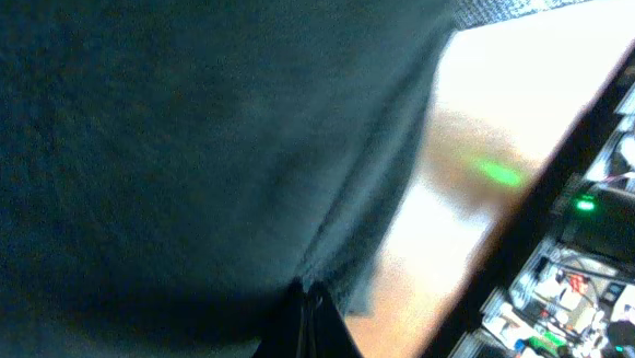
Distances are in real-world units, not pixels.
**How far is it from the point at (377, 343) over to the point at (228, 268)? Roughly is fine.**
16 cm.

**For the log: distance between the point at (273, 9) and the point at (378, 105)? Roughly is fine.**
5 cm.

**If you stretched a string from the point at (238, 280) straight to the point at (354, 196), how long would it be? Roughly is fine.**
5 cm.

